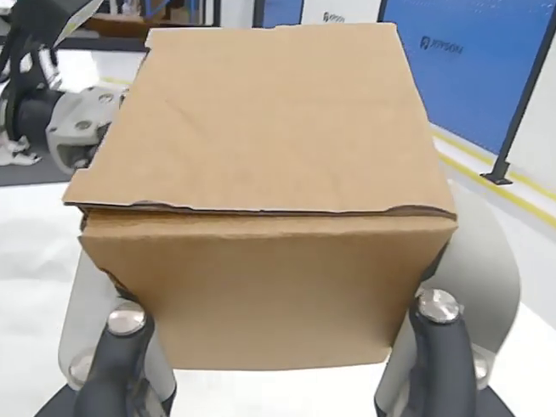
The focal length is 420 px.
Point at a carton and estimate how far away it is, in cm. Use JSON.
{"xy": [269, 186], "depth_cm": 8.8}
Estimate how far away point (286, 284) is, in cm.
9.6
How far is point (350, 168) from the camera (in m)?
0.091
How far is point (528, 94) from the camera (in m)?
2.142
